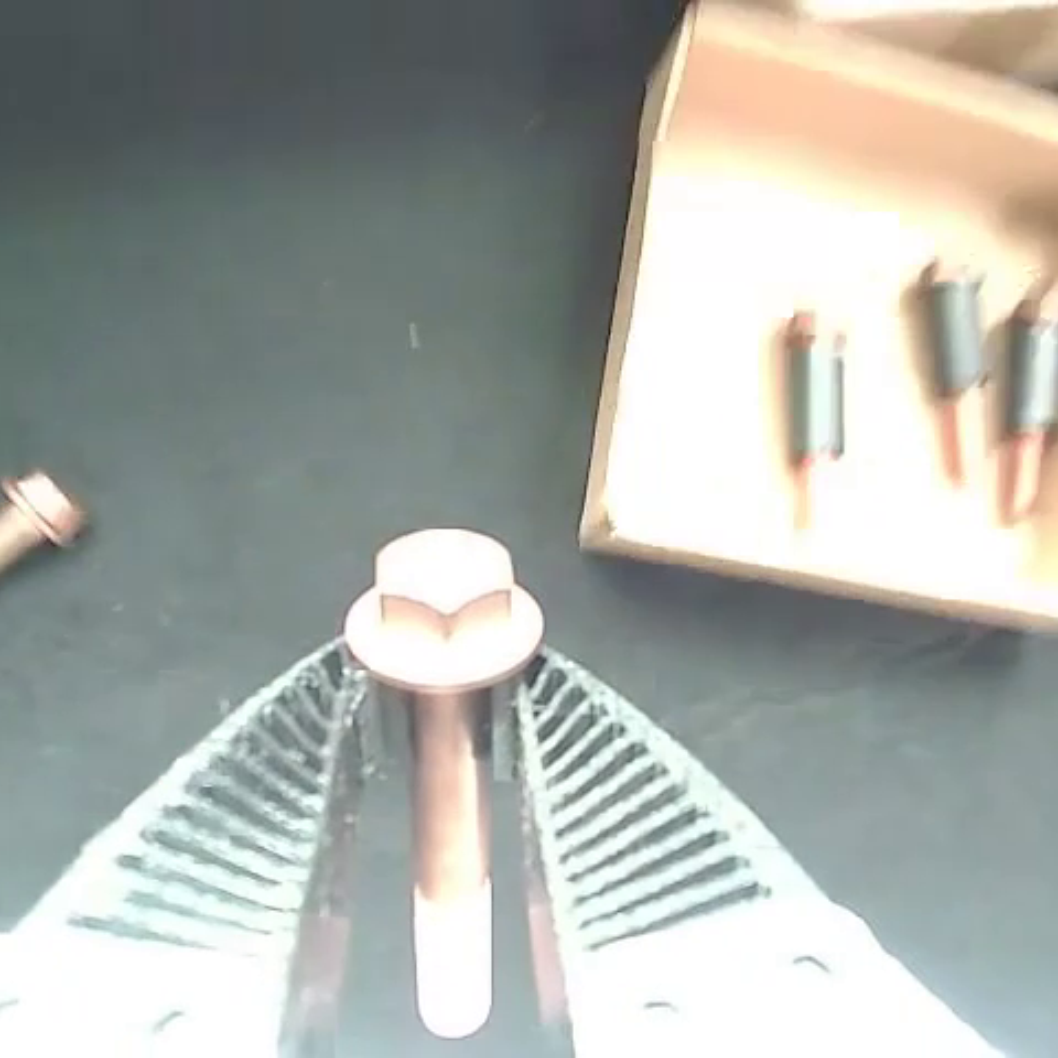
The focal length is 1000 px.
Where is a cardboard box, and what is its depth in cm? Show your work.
Location: (702, 441)
Endpoints: (855, 596), (936, 58)
Size in pixels = √((936 - 855)² + (596 - 58)²) = 544 px
Actual size ≈ 14.9 cm
Depth = focal length × actual size / size in pixels = 1000 × 14.9 / 544 = 27.4 cm
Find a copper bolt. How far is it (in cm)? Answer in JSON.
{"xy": [441, 629], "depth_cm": 11.4}
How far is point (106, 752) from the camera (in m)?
0.250
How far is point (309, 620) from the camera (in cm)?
26.4
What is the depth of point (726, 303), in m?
0.295
